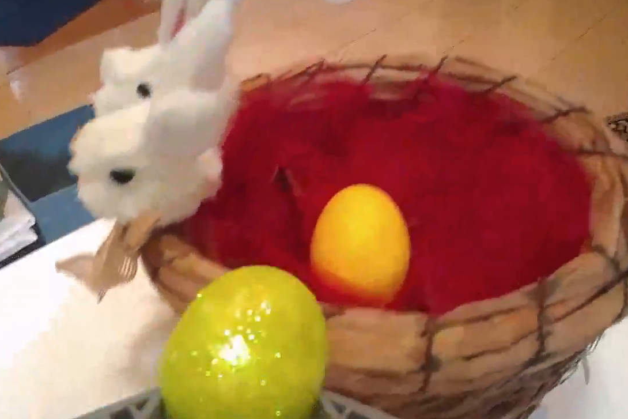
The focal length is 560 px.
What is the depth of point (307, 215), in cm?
26.7
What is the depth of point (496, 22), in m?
2.577
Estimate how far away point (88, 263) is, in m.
0.269
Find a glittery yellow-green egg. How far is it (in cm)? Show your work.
Position in the image: (242, 366)
Endpoints: (172, 332), (319, 395)
Apparent size = sqrt((319 - 172)**2 + (395 - 332)**2) = 160 px
True size ~ 3.5 cm
Depth = focal length * true size / apparent size = 560 * 3.5 / 160 = 12.2 cm
